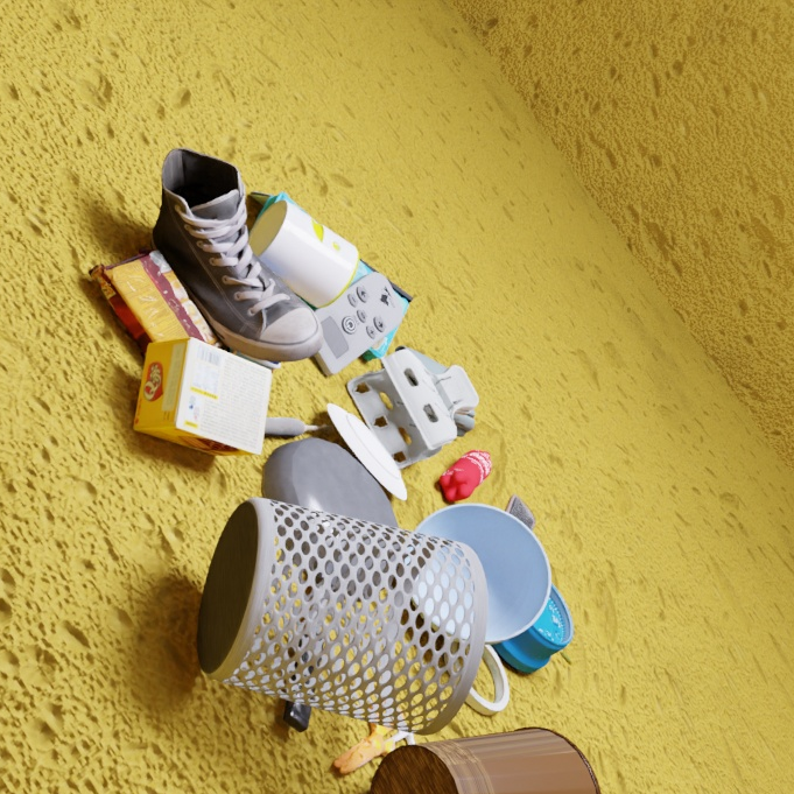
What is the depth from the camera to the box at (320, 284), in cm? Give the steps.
Edge pixels: (249, 195), (394, 337)
True size parallel to the image plane ≈ 25.4 cm
Size in the image = √((394 − 249)² + (337 − 195)²) = 203 px
Focal length ≈ 1070 px
Distance = focal length × true size ÷ size in the image = 1070 × 25.4 ÷ 203 = 133.9 cm
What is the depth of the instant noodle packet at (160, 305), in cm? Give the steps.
Edge pixels: (91, 270), (216, 343)
True size parallel to the image plane ≈ 13.9 cm
Size in the image = √((216 − 91)² + (343 − 270)²) = 145 px
Distance = focal length × true size ÷ size in the image = 1070 × 13.9 ÷ 145 = 102.6 cm
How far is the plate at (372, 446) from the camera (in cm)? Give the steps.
Edge pixels: (330, 403), (406, 498)
True size parallel to the image plane ≈ 13.4 cm
Size in the image = √((406 − 330)² + (498 − 403)²) = 122 px
Distance = focal length × true size ÷ size in the image = 1070 × 13.4 ÷ 122 = 117.5 cm
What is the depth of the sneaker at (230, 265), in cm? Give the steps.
Edge pixels: (169, 152), (282, 362)
True size parallel to the image plane ≈ 23.5 cm
Size in the image = √((282 − 169)² + (362 − 152)²) = 238 px
Distance = focal length × true size ÷ size in the image = 1070 × 23.5 ÷ 238 = 105.7 cm
